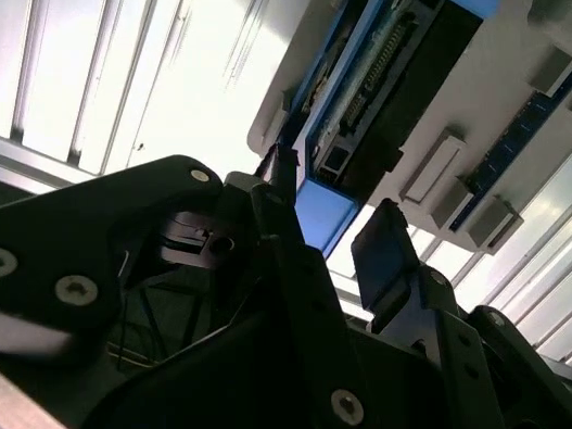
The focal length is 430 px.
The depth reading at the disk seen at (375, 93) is 5.3 inches.
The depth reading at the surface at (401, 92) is 5.2 inches.
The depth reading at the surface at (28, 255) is 2.7 inches.
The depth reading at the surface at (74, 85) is 11.4 inches.
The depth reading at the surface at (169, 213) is 3.9 inches.
